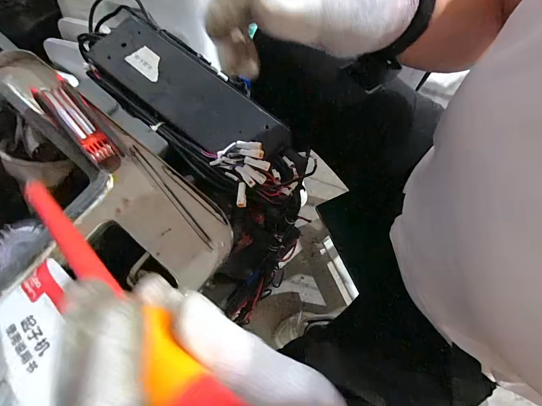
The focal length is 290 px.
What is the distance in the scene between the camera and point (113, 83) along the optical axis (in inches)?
14.03

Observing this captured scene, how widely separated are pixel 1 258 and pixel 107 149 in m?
0.196

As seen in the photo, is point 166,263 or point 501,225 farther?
point 166,263

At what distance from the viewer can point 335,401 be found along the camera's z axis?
0.403 ft

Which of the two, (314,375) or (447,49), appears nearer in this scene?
(314,375)

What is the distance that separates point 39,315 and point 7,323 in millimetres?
30

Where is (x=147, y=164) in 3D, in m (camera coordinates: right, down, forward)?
(-0.136, -0.043, 0.324)

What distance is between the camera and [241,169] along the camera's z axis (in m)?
0.304

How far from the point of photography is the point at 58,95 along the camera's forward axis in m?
0.326

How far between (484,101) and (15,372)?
0.419 meters

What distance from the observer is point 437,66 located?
30.5 cm

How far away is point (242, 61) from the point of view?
178mm

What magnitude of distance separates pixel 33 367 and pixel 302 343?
35.4cm

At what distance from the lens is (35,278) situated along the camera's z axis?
0.912ft

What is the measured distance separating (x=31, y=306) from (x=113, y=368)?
26.1 cm

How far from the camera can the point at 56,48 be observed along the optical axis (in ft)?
2.473

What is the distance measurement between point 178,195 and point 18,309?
175mm

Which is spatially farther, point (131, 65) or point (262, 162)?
point (131, 65)

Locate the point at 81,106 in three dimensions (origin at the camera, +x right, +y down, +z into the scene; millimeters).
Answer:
(-207, -105, 321)

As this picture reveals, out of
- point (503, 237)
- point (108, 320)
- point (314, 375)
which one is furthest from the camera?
point (503, 237)

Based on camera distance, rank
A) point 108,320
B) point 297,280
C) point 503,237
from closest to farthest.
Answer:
point 108,320
point 503,237
point 297,280

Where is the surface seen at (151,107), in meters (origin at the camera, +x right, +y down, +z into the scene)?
(-0.141, -0.113, 0.347)

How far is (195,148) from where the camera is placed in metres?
0.328
